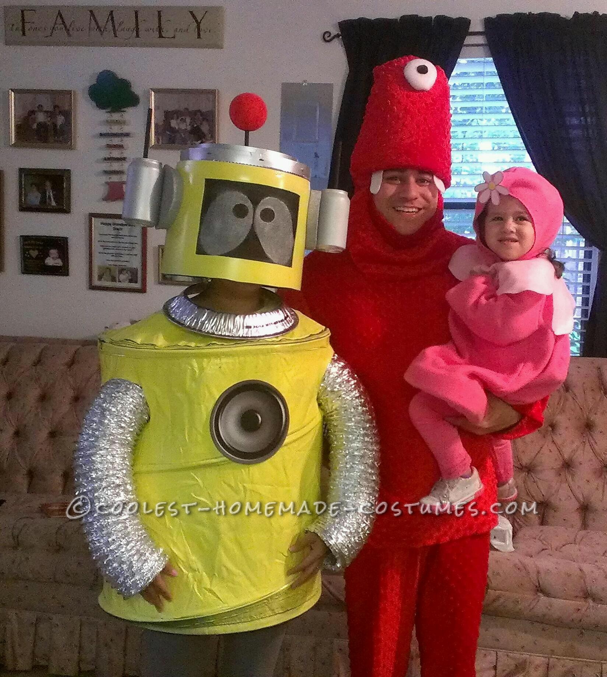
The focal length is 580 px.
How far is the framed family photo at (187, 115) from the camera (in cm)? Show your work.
Edge pixels: (150, 118), (217, 118)
Actual span ≈ 28.5 cm
Apparent span = 217 - 150 = 67 px
Depth = focal length · actual span / apparent span = 580 · 28.5 / 67 = 246.7 cm
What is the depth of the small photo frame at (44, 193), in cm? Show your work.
Edge pixels: (18, 190), (70, 190)
Actual span ≈ 23.3 cm
Apparent span = 70 - 18 = 52 px
Depth = focal length · actual span / apparent span = 580 · 23.3 / 52 = 259.9 cm
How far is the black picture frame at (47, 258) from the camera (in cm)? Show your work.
Edge pixels: (20, 255), (68, 255)
Actual span ≈ 21.9 cm
Apparent span = 68 - 20 = 48 px
Depth = focal length · actual span / apparent span = 580 · 21.9 / 48 = 264.6 cm
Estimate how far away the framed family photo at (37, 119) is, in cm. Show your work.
Edge pixels: (9, 119), (74, 119)
Actual span ≈ 28.7 cm
Apparent span = 74 - 9 = 65 px
Depth = focal length · actual span / apparent span = 580 · 28.7 / 65 = 256.1 cm
